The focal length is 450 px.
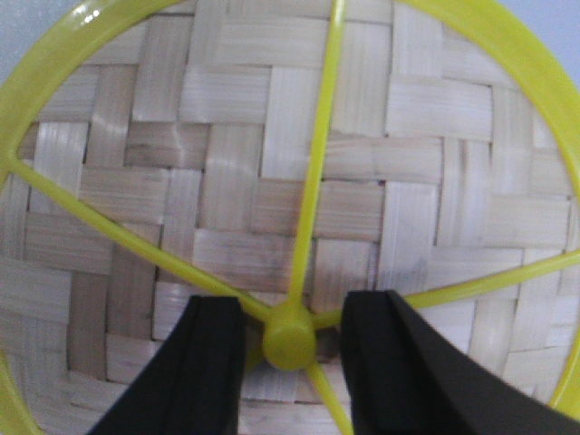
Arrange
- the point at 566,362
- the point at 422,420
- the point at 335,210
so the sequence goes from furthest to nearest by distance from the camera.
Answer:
the point at 566,362
the point at 335,210
the point at 422,420

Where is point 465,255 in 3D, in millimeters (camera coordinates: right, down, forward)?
(52, 14, 132)

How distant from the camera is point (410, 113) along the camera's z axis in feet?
0.421

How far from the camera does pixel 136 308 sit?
13.1cm

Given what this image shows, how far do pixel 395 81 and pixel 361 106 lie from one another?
0.013 m

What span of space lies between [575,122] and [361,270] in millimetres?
82

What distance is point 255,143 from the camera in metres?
0.126

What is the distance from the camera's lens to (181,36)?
0.424ft

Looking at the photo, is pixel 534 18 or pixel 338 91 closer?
pixel 338 91

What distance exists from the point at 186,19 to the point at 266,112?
0.036m

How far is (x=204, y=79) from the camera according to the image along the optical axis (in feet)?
0.419

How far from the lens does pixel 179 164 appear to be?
12.7 cm

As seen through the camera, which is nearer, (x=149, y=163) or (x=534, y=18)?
(x=149, y=163)

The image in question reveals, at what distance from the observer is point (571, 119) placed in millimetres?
139

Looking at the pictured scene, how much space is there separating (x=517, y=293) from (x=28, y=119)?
0.513 feet

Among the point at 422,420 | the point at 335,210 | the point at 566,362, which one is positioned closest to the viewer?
the point at 422,420

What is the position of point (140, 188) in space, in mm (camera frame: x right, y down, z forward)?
(-42, -5, 128)

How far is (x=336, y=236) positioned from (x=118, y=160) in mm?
67

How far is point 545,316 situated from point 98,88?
154 millimetres

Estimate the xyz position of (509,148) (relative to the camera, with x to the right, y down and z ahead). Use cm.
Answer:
(6.7, -1.8, 13.5)

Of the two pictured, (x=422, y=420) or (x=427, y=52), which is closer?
(x=422, y=420)

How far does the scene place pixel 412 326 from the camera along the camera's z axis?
9.3cm

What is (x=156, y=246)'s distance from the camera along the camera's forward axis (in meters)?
0.128
